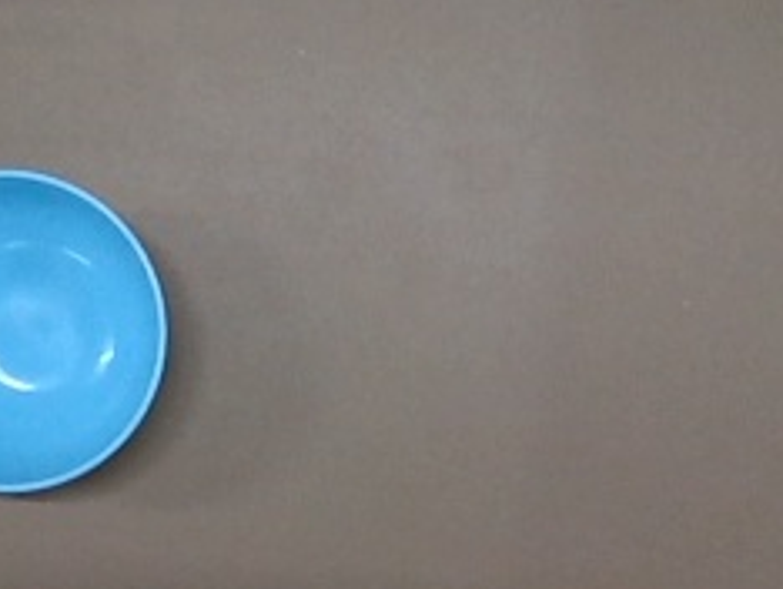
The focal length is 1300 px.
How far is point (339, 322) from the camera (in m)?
0.592
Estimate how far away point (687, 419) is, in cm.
59.4
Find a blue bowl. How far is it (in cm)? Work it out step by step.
Location: (8, 309)
Edges: (6, 172), (6, 490)
Size in pixels = 490 - 172 = 318 px
Real size: about 13.6 cm
Distance from the camera = focal length * real size / size in pixels = 1300 * 13.6 / 318 = 55.6 cm
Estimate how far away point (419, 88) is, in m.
0.586
